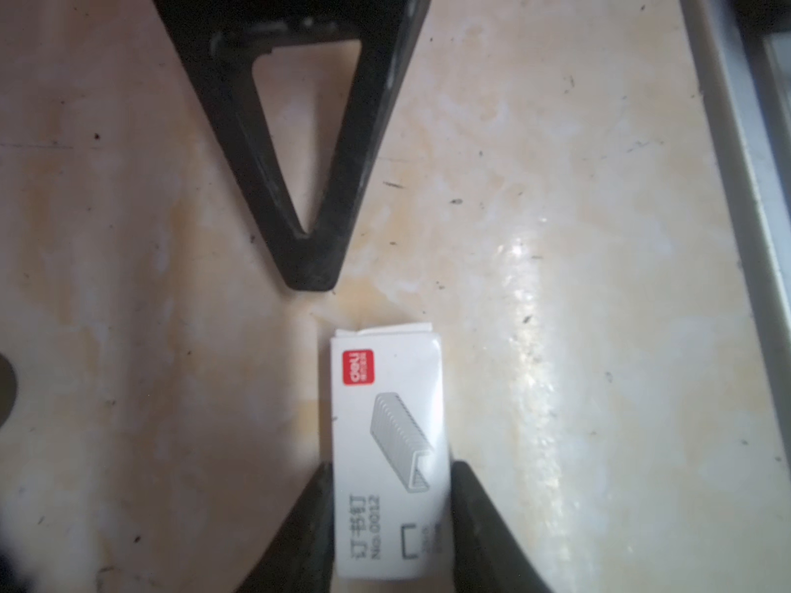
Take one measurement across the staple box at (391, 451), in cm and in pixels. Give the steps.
Physical size ≈ 2.9 cm
Opposite edges: (333, 454), (448, 449)
Size in the image = sqrt((448 - 333)^2 + (454 - 449)^2) = 115 px
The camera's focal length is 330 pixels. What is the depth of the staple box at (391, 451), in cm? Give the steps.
Distance = focal length * physical size / size in the image = 330 * 2.9 / 115 = 8.3 cm
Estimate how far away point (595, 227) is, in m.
0.11
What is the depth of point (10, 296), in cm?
10.9
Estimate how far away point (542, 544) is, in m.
0.10
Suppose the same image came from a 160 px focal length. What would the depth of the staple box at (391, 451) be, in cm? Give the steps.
Distance = focal length * physical size / size in the image = 160 * 2.9 / 115 = 4.0 cm
